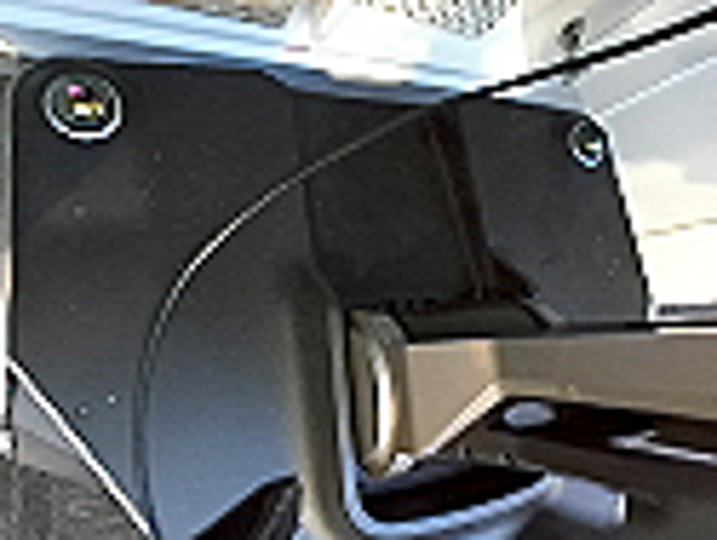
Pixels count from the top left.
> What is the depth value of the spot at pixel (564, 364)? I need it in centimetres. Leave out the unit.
24.2
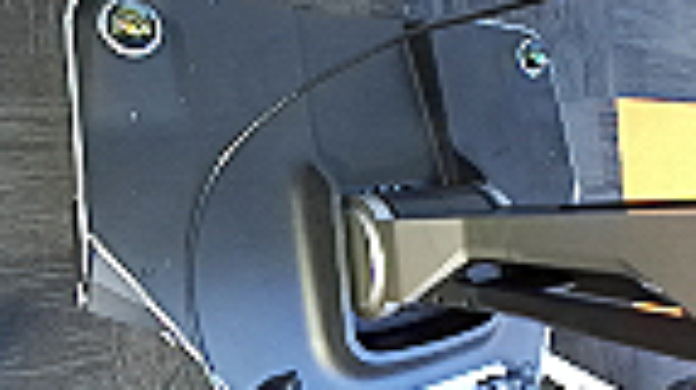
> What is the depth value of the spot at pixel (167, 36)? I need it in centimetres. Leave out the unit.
44.0
